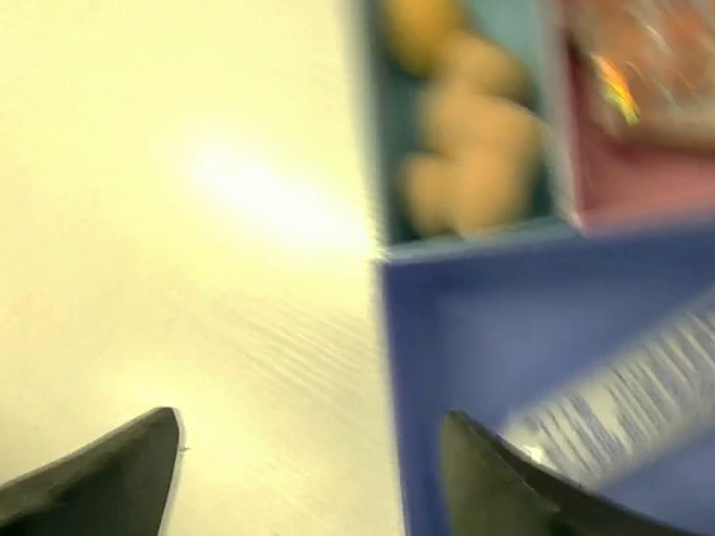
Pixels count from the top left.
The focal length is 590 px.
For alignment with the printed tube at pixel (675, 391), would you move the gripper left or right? right
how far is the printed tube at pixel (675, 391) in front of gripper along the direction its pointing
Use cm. 5.7 centimeters
